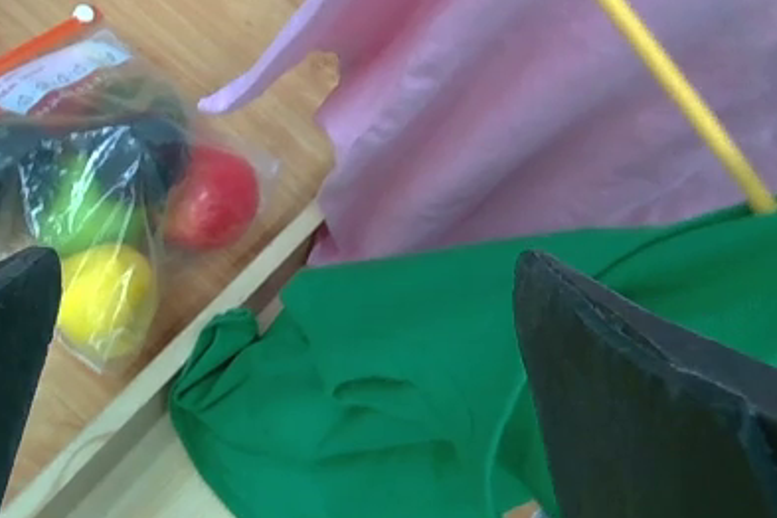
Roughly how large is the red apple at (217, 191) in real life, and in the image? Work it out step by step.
Actual size ≈ 7.4 cm
Endpoints: (198, 250), (231, 153)
Apparent size = √((231 - 198)² + (250 - 153)²) = 102 px
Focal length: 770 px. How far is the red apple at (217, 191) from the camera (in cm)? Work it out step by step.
Distance = focal length × actual size / apparent size = 770 × 7.4 / 102 = 55.9 cm
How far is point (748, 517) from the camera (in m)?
0.071
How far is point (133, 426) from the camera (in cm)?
51.1
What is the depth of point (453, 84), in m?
0.366
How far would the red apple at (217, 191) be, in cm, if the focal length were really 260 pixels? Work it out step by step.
Distance = focal length × actual size / apparent size = 260 × 7.4 / 102 = 18.9 cm
